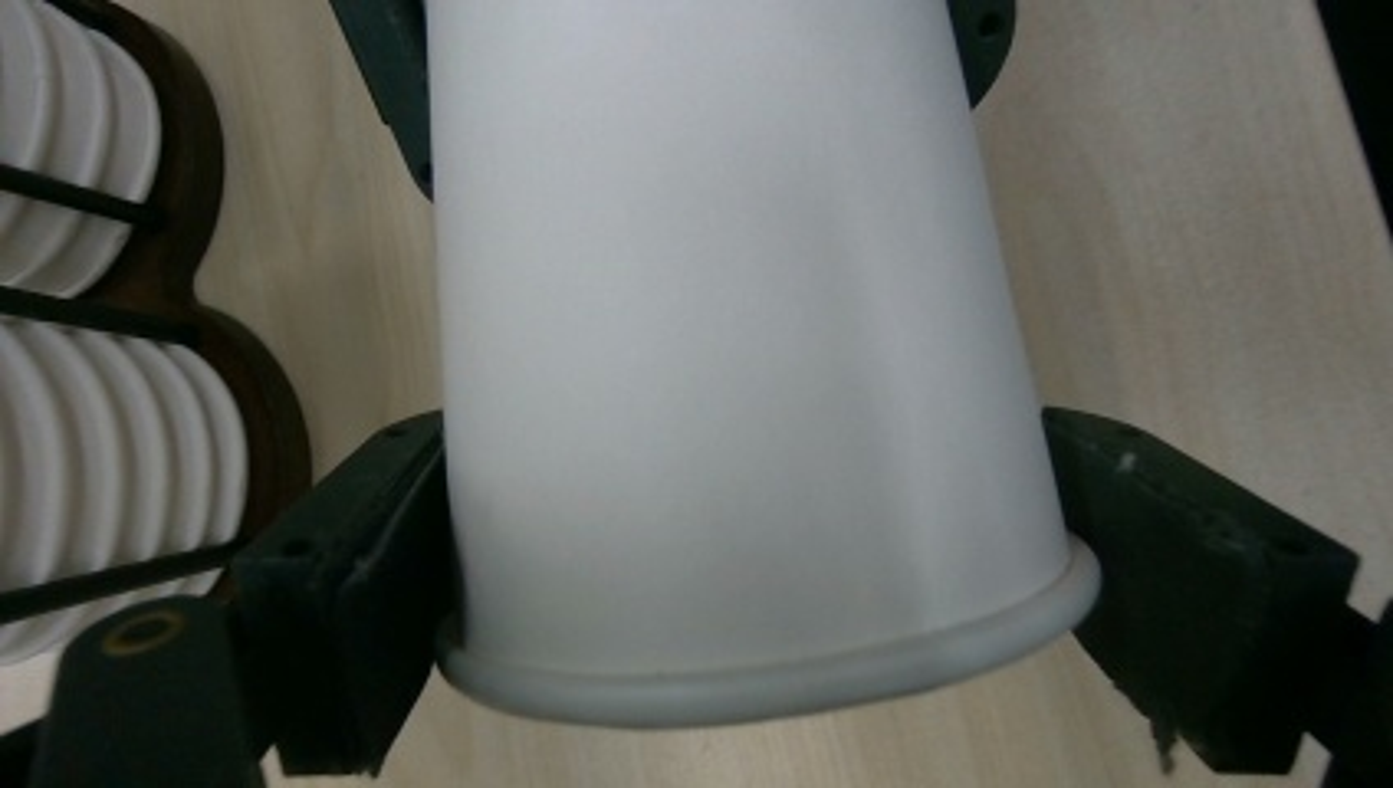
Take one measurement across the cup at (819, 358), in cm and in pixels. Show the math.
True size ≈ 6.3 cm
Endpoints: (445, 366), (1024, 354)
Size in the image = √((1024 − 445)² + (366 − 354)²) = 579 px
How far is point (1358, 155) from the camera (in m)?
0.151
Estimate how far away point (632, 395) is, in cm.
6.5
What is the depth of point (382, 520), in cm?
6.7
